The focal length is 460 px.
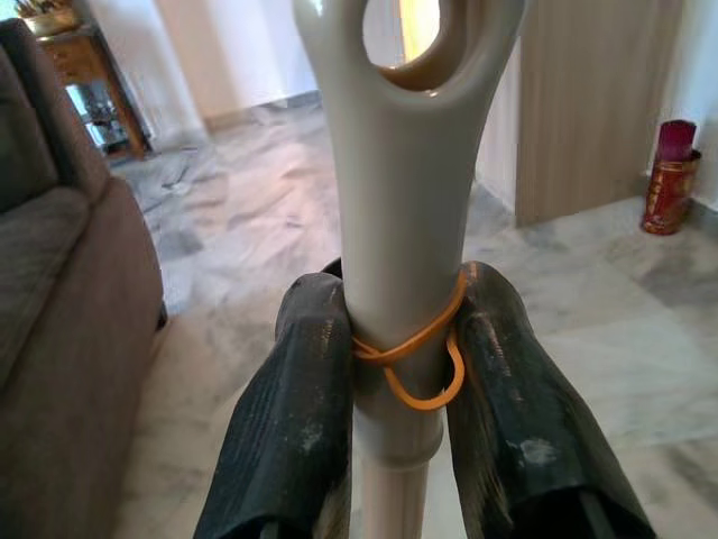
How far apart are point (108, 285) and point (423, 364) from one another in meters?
1.032

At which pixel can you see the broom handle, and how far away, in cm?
(396, 247), 6.9 cm

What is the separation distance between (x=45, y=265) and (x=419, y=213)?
3.170 feet

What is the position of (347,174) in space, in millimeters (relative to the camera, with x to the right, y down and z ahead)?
(-3, -14, 71)

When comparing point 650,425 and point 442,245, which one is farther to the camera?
point 650,425

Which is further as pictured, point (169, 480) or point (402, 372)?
point (169, 480)

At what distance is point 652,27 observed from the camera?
118.5cm

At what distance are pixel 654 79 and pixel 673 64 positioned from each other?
0.055 m

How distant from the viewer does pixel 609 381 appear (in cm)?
98.0

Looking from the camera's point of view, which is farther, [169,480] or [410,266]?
[169,480]

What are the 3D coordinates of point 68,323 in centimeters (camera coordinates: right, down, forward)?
(-54.6, 10.4, 84.1)

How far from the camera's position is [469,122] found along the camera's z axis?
0.215 feet

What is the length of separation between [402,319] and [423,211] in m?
0.018

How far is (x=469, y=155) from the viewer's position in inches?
2.73

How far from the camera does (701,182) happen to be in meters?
1.276

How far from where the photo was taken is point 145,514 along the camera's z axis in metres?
0.922

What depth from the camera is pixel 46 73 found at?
3.273 feet

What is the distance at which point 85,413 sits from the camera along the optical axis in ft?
2.741
